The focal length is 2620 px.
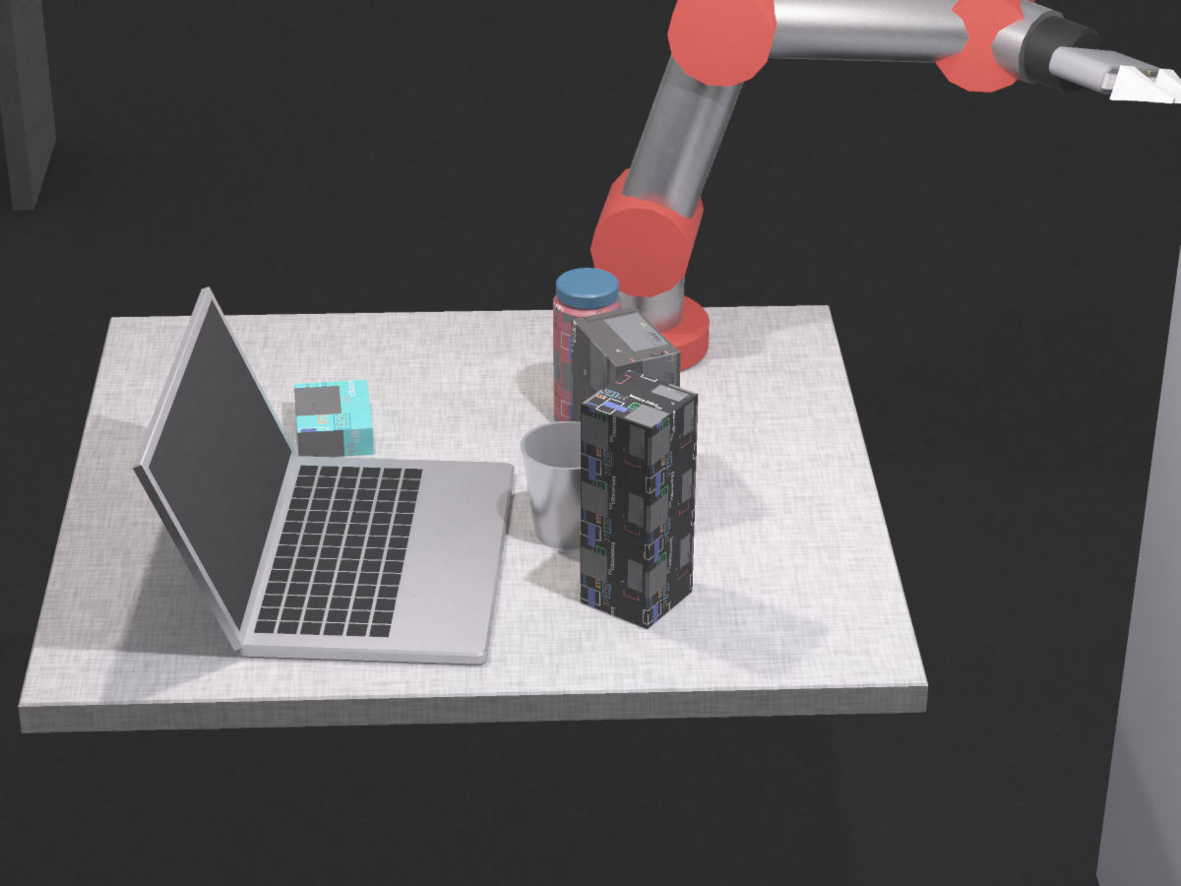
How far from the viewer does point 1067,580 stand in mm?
3631

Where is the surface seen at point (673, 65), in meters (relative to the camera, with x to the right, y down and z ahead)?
(0.077, -0.348, 2.416)

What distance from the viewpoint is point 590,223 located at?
458.5cm

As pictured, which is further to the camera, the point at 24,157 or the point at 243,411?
the point at 24,157

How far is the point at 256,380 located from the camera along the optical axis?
2349mm

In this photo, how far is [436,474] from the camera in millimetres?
2364

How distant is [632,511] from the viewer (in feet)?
6.981

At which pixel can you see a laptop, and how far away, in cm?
[317, 524], 228.9 cm

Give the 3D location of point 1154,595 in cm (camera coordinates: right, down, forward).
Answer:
(60.4, 16.3, 279.9)

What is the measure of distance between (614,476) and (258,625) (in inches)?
12.59

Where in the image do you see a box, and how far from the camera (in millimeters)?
(334, 418), 2413 millimeters

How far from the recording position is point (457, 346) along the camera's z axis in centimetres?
259.5

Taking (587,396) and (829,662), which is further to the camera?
(587,396)

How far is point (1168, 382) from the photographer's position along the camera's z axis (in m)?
2.726

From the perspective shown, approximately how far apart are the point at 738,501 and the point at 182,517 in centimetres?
52.6

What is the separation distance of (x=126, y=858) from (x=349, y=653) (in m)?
1.092

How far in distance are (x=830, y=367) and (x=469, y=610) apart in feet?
1.811

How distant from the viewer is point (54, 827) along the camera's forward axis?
3161 mm

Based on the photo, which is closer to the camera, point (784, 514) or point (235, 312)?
point (784, 514)
